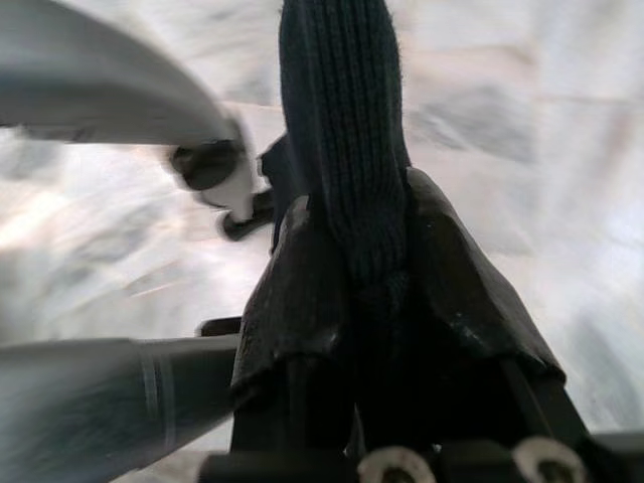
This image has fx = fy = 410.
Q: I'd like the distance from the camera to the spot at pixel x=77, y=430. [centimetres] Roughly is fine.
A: 19
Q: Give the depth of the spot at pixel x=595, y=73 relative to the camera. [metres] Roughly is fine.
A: 0.81
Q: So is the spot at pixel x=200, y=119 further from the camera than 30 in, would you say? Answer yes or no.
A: no
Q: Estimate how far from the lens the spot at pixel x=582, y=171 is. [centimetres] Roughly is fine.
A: 77
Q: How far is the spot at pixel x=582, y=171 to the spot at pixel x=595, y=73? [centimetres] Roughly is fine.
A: 21
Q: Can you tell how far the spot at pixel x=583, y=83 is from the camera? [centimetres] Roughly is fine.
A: 80
